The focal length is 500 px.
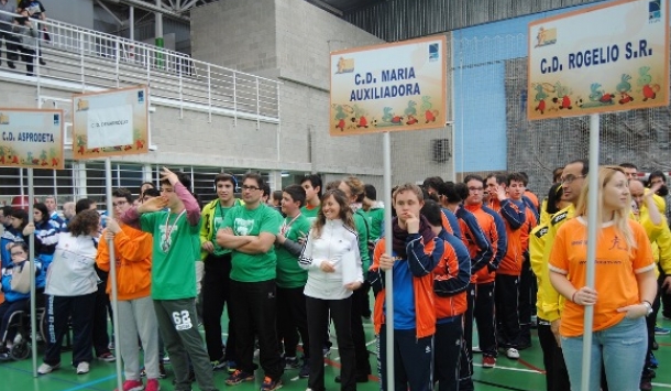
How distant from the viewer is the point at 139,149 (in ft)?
13.4

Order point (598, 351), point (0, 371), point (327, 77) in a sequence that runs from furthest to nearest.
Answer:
point (327, 77) → point (0, 371) → point (598, 351)

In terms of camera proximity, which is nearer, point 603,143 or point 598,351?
point 598,351

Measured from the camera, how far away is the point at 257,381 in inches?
178

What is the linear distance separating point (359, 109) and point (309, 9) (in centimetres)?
1394

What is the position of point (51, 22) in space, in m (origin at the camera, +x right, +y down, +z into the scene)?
(-5.96, -3.62, 10.56)

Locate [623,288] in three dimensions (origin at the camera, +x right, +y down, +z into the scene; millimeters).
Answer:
(1352, 435, 2383)

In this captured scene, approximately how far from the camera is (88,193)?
389 inches

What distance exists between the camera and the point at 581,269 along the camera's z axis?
8.07ft

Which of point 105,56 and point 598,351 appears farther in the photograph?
point 105,56

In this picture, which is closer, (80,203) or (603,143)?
(80,203)

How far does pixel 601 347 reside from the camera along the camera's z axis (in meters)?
2.46

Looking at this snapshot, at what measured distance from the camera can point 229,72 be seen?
49.9 feet

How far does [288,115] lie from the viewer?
14971mm

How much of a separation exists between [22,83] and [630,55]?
30.7ft

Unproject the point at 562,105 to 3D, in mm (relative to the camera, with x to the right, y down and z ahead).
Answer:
(1087, -432, 2434)

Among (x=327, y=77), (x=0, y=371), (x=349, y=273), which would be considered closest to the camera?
(x=349, y=273)

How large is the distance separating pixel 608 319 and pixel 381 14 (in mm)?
17873

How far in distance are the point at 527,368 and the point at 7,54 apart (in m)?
10.0

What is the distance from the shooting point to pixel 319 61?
16209mm

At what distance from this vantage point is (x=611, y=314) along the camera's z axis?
2375 mm

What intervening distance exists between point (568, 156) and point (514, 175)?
10.9 m

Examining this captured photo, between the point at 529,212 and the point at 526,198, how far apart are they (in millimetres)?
356
